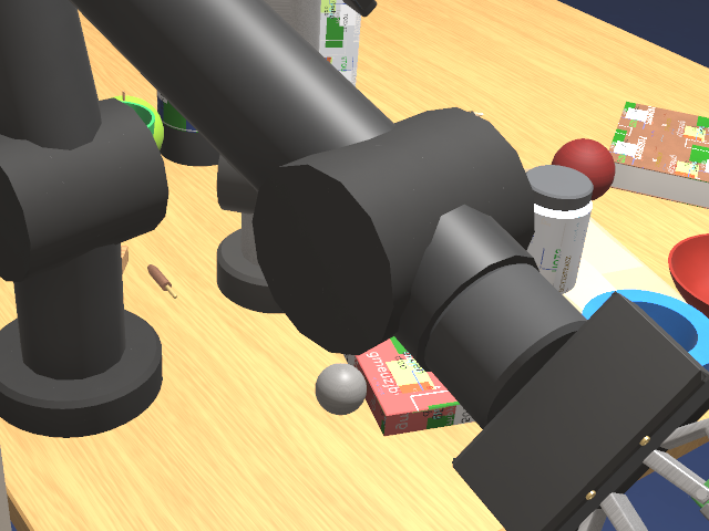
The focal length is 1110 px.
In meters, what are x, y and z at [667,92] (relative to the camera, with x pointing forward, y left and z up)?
(1.443, -0.407, 0.226)

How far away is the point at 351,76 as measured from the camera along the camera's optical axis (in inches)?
49.81

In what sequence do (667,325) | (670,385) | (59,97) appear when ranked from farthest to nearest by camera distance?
(667,325)
(59,97)
(670,385)

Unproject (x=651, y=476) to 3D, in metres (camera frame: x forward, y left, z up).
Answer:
(2.132, -0.572, -0.406)

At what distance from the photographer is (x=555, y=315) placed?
504mm

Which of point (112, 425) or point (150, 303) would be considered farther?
point (150, 303)

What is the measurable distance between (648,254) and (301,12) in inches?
18.17

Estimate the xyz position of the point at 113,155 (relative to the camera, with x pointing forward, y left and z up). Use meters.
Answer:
(0.744, 0.162, 0.074)

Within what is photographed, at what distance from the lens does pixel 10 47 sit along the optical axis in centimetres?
69.9

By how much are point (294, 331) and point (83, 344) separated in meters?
0.203

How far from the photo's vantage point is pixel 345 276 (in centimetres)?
53.7

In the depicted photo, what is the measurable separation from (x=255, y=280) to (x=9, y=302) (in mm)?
212

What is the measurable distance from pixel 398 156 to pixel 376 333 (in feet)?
0.285

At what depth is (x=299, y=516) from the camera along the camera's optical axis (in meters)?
0.765

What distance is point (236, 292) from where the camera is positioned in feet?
3.142

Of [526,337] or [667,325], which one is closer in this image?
[526,337]

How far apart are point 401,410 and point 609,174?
1.419 feet

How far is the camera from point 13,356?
0.832 metres

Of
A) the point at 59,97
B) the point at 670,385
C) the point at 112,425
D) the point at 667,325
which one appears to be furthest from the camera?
the point at 667,325

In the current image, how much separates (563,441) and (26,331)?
0.454 metres

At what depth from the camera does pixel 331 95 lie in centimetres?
57.1

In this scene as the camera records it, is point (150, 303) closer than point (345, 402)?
No

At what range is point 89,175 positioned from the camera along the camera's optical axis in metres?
0.731
